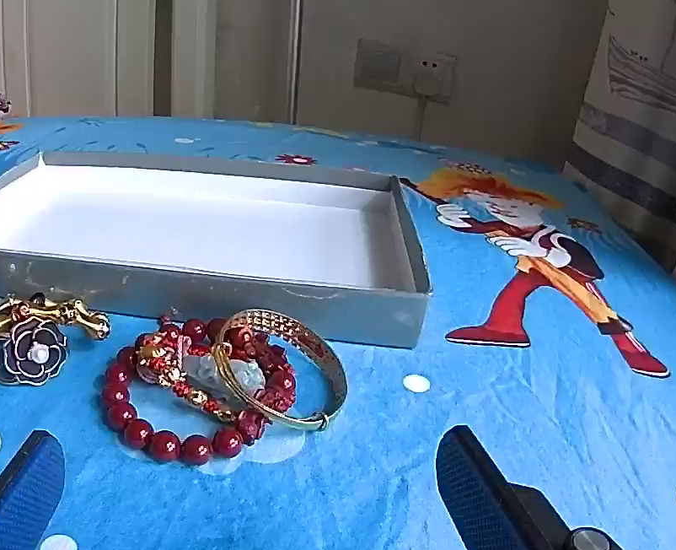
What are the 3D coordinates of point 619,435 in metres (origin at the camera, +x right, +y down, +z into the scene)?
(0.143, 0.076, 0.224)

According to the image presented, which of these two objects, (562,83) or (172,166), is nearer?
(172,166)

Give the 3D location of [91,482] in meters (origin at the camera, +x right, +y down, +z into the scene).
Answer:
(-0.088, 0.076, 0.163)

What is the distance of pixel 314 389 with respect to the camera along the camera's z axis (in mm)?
229

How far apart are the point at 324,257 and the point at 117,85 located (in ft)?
2.73

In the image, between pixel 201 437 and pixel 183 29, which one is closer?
pixel 201 437

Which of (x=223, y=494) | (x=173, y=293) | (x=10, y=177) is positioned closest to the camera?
(x=223, y=494)

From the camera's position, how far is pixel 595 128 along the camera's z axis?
2.050ft

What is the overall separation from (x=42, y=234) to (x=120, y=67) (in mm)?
759

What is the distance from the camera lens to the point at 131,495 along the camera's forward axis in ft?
0.53

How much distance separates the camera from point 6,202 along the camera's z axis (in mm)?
330

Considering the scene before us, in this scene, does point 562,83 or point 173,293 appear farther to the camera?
point 562,83

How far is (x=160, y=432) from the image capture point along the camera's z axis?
180 mm

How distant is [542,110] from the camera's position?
873 mm

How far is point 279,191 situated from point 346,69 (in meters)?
0.60

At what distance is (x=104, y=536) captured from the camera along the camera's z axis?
5.72 inches

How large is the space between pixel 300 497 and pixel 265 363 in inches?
2.45

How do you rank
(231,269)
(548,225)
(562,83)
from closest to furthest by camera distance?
(231,269), (548,225), (562,83)

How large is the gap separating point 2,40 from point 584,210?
46.78 inches

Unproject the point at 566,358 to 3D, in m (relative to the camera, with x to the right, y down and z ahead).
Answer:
(0.132, 0.045, 0.277)

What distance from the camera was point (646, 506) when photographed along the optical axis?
7.29 inches

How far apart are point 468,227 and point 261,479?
0.30 meters

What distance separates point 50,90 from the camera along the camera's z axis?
3.158 ft
